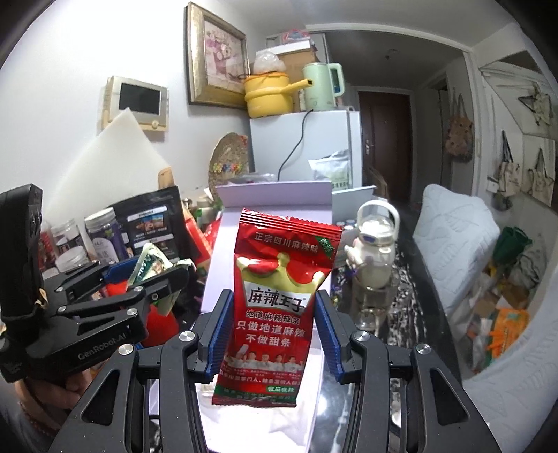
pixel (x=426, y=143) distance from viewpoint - 2413 mm
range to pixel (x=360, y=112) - 2954 mm
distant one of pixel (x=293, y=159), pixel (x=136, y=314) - pixel (x=293, y=159)
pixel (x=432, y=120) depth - 2070 mm
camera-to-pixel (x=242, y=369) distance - 103 mm
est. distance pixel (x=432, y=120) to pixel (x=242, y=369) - 3444 mm
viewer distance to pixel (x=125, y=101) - 374 mm
